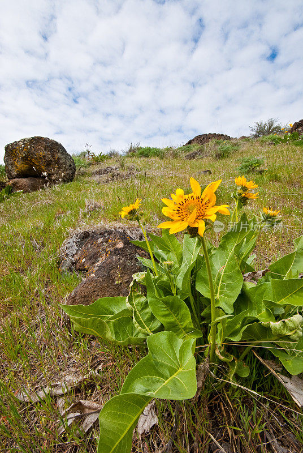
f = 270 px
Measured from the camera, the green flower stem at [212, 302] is 21.2 inches away.
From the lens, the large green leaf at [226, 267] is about 26.3 inches away.
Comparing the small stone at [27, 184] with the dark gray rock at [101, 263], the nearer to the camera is the dark gray rock.
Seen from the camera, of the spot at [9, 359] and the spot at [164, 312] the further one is the spot at [9, 359].
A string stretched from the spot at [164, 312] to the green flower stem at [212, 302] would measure 5.4 inches.
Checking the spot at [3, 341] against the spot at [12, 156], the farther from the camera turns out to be the spot at [12, 156].
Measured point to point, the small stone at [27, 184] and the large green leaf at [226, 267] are 131.7 inches apart.
